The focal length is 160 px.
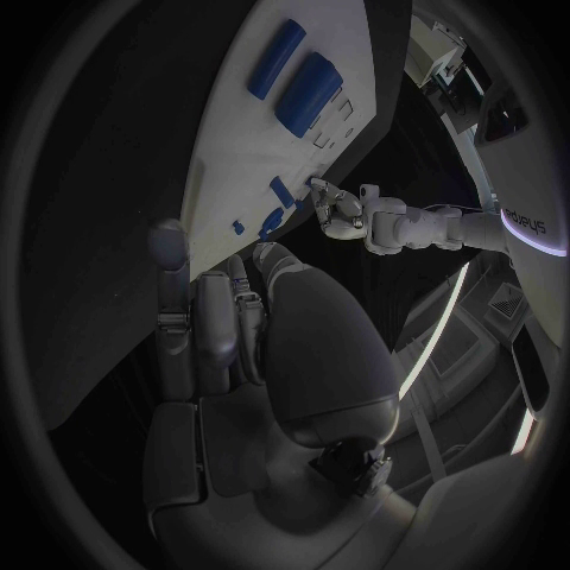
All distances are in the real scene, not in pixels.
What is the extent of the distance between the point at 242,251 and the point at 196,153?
30.9cm

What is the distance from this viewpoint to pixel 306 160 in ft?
0.797

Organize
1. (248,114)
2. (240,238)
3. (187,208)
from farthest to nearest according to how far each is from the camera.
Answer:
(240,238) > (187,208) > (248,114)

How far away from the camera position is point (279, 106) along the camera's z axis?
0.329ft

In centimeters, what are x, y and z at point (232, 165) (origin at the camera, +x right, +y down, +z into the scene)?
(-4.3, -8.5, 12.5)

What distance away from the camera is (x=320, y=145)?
18.6 centimetres

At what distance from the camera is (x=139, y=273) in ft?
0.434

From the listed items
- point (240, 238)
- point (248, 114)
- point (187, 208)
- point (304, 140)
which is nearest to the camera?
point (248, 114)

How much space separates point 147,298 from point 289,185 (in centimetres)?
27.8

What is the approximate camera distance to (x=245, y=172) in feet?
0.478

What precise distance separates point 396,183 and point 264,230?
33.29 inches

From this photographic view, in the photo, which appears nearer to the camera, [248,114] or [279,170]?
[248,114]

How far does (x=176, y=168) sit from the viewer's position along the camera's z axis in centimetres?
9.0

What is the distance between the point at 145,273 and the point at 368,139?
642mm

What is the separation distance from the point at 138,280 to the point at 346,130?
36.7cm

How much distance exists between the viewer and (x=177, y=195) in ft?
0.361

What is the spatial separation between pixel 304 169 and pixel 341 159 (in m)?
0.226

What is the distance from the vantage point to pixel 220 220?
18.0 cm

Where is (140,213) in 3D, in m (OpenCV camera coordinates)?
(-0.105, -0.043, 0.089)

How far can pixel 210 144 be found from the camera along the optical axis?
92mm

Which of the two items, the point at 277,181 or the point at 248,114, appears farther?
the point at 277,181

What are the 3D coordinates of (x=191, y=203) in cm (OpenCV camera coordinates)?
(-7.7, -5.6, 12.1)

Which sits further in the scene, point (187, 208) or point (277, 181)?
point (277, 181)
